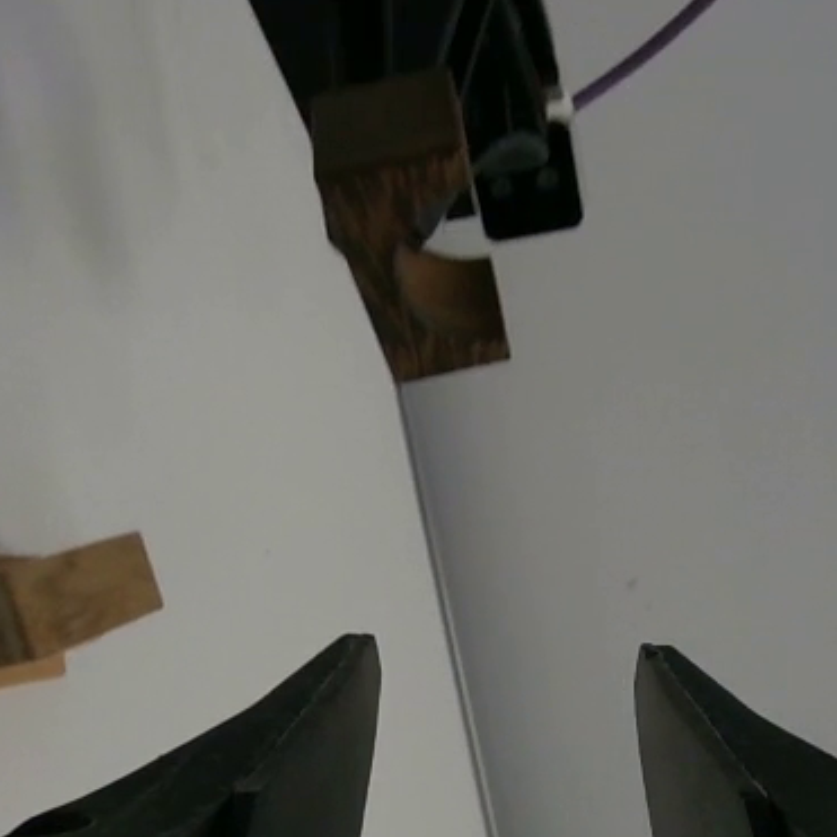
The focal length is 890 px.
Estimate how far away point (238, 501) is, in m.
0.487
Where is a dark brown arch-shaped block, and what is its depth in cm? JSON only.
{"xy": [391, 154], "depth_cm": 17.1}
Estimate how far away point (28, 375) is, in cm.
37.2
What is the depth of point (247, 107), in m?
0.570
